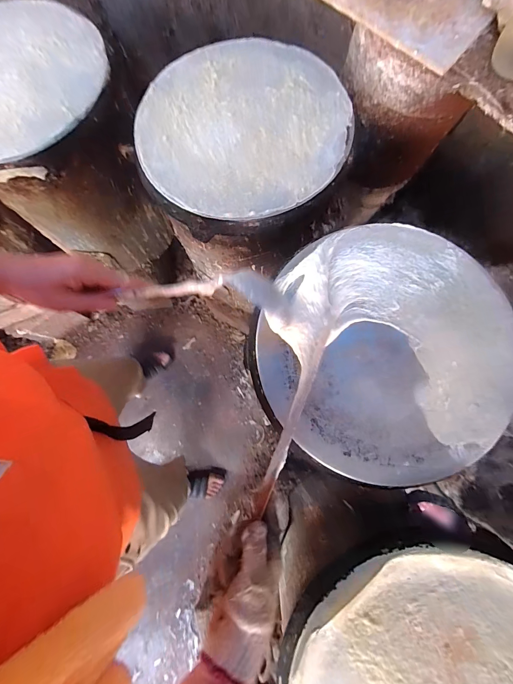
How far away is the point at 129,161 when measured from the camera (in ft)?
2.178

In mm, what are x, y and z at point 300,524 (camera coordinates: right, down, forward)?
(87, 373, 688)

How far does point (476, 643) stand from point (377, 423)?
0.862 ft

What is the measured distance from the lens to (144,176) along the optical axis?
1.753 feet

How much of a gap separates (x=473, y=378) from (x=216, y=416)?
95.4 cm

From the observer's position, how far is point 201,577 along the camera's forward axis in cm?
115.5

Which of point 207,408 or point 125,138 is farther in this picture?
point 207,408

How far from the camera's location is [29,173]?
615 mm

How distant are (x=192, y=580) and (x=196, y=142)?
4.372 ft

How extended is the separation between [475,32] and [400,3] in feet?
0.407

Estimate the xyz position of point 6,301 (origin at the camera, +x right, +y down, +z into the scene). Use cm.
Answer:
(-73.5, -11.8, 91.8)

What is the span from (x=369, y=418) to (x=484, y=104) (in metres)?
0.512

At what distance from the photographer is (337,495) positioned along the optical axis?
2.246 feet

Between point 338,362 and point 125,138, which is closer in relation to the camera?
point 338,362

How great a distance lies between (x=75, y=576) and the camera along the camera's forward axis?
0.213 meters

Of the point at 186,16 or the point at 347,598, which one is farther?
the point at 186,16

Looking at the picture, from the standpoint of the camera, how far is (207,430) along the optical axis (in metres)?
1.265

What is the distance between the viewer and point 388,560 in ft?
1.365

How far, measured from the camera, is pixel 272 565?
0.370 m

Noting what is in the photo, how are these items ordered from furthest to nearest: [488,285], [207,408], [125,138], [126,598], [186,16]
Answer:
[207,408] > [186,16] > [125,138] > [488,285] > [126,598]

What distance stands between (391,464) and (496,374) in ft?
0.632

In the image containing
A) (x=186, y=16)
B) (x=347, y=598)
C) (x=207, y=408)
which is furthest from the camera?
(x=207, y=408)

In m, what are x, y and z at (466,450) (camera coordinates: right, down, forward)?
(0.283, 0.145, 0.463)
